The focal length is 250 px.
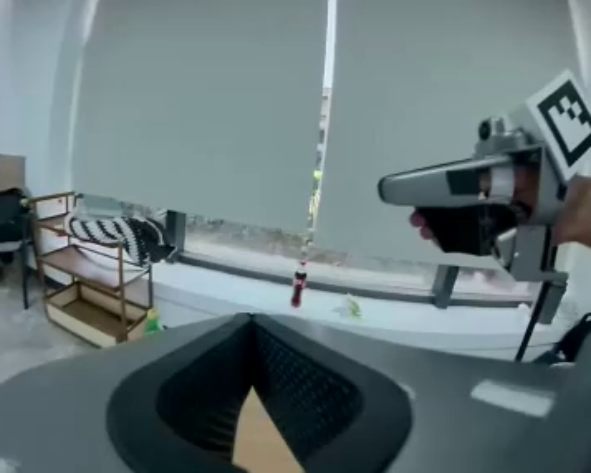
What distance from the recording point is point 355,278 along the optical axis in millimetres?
1580

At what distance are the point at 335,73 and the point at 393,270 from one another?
3.903 feet

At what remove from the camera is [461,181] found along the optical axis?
0.530 feet

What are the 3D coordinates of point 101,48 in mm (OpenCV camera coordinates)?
(-1328, -1287, 1112)

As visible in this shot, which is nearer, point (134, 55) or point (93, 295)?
point (134, 55)

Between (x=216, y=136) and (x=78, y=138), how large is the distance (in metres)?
1.13

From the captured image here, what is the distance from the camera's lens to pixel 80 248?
1.27m

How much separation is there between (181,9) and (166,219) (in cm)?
135.3

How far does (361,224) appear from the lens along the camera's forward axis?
4.309ft

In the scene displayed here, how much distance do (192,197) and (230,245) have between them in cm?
41.0

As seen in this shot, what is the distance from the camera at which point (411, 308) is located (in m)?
1.43

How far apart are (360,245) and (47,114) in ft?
7.25

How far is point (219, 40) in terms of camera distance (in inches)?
42.83

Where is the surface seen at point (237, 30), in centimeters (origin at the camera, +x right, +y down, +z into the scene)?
(-29.0, -113.2, 106.7)

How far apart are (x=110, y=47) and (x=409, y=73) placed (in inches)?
75.46

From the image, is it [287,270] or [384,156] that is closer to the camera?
[384,156]

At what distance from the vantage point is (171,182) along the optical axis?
1.33 metres

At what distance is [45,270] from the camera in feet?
4.57

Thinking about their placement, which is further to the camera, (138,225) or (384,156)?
(384,156)

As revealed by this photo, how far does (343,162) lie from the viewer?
4.058 ft

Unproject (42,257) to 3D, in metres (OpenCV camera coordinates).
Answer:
(-1.448, 0.183, 1.030)
